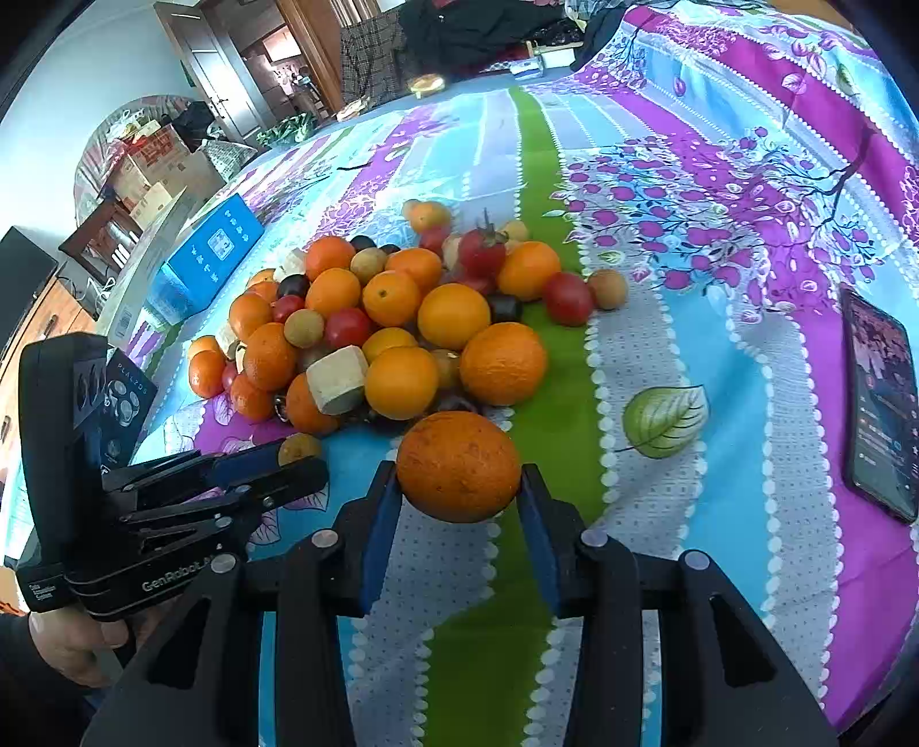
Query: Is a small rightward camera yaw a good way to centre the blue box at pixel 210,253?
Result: No.
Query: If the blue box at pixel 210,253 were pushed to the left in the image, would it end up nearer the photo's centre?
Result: No.
